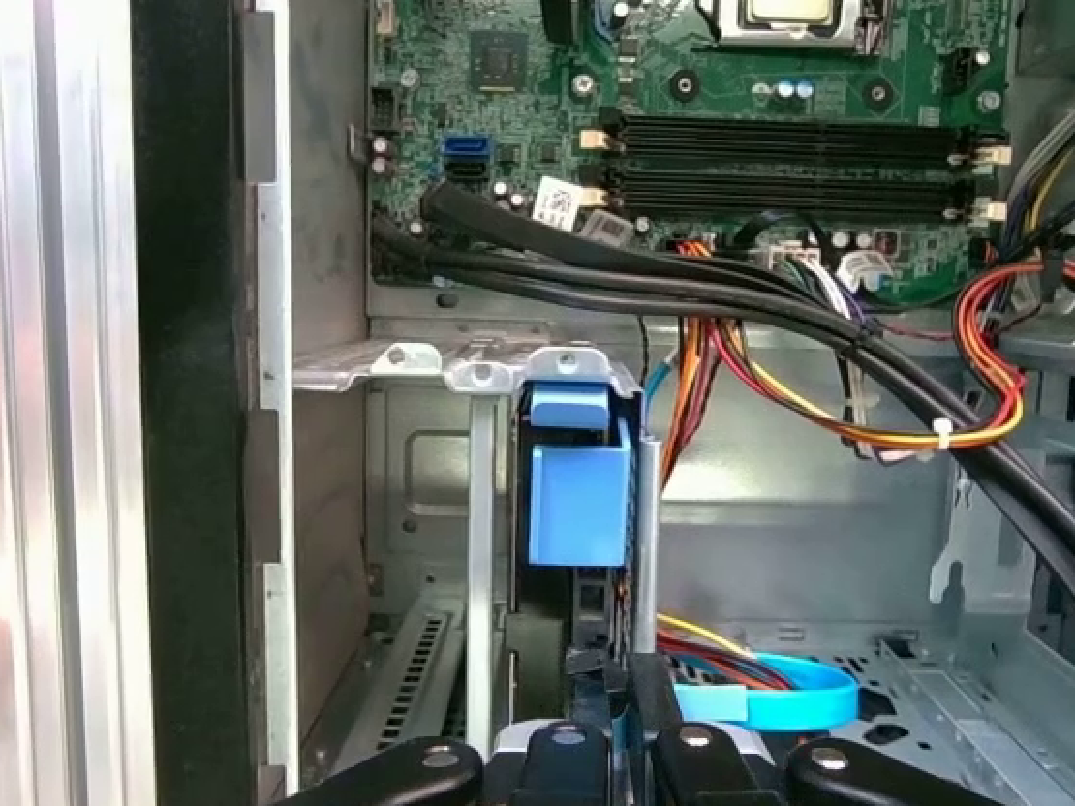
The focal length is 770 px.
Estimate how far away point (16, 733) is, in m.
0.336
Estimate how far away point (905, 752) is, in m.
0.262
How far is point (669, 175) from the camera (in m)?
0.294
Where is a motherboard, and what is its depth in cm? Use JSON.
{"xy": [638, 72], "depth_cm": 29.4}
